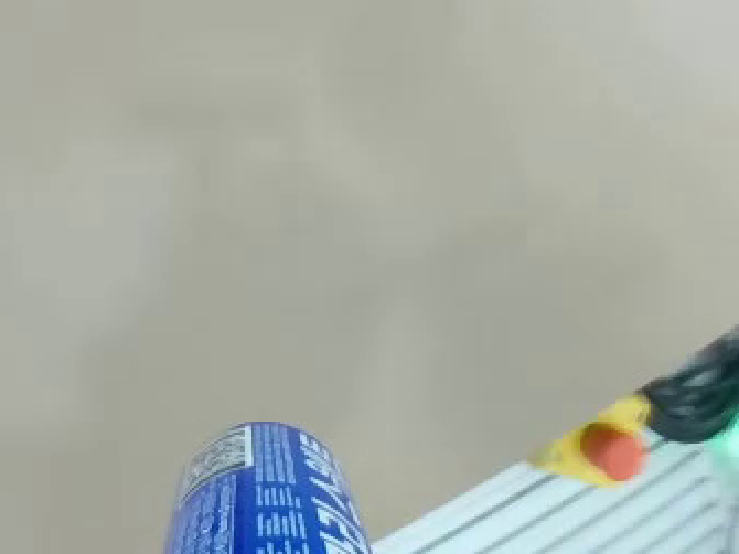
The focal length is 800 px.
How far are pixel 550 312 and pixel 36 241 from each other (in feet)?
0.952

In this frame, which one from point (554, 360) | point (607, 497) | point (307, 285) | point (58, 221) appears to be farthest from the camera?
point (607, 497)

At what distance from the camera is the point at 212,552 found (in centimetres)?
13.0

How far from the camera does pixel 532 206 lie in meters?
0.456

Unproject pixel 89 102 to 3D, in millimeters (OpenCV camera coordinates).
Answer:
(-139, -91, 384)

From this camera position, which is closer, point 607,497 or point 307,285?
point 307,285

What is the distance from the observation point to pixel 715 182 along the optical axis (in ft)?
1.606

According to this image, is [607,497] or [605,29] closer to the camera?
[605,29]

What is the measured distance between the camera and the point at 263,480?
0.531 ft

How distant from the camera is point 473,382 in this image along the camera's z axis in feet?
1.502

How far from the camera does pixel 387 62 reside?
42.4 centimetres

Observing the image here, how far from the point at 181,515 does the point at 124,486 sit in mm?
275

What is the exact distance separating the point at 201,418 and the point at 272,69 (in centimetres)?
18.9

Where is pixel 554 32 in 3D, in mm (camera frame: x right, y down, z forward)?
(110, -143, 449)

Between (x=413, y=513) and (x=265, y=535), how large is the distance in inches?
13.47

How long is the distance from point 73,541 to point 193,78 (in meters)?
0.260

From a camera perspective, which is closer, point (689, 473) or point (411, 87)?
point (411, 87)

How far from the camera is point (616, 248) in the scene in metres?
0.474

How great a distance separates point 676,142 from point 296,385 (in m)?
0.279

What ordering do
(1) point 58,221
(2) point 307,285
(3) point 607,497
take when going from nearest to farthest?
1. (1) point 58,221
2. (2) point 307,285
3. (3) point 607,497

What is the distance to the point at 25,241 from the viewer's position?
0.383 metres

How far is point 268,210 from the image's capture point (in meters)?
0.415

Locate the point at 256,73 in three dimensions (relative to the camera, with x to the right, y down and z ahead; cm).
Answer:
(-5.6, -10.6, 40.6)
